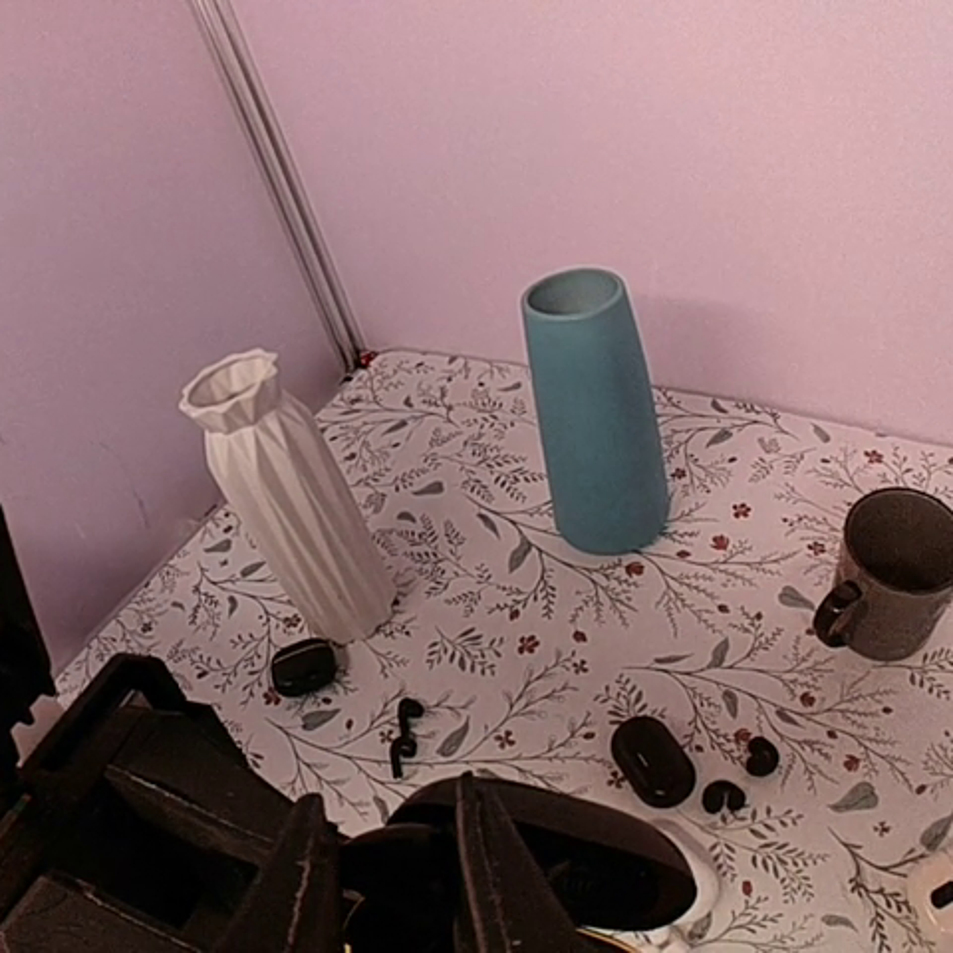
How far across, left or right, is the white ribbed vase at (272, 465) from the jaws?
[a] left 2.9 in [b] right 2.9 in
a
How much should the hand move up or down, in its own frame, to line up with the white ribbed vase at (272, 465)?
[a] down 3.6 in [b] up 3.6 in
a
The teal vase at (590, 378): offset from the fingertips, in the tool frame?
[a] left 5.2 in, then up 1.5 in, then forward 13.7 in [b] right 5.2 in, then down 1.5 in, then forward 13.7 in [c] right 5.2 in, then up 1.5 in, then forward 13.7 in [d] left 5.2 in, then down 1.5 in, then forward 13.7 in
b
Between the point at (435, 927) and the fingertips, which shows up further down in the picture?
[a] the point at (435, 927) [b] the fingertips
a
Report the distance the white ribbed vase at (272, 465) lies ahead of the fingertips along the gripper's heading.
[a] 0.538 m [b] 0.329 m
b
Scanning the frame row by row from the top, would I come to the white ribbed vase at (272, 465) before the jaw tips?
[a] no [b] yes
b
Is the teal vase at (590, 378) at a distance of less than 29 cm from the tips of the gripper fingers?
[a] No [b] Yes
a
